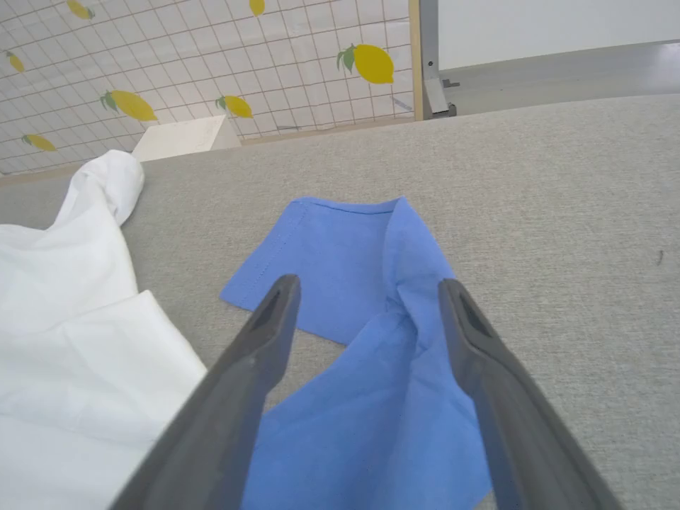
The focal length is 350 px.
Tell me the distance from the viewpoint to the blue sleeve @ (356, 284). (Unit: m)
0.220
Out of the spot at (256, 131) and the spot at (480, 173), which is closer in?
spot at (480, 173)
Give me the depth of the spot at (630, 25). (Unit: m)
0.746
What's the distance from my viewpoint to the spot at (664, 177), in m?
0.229
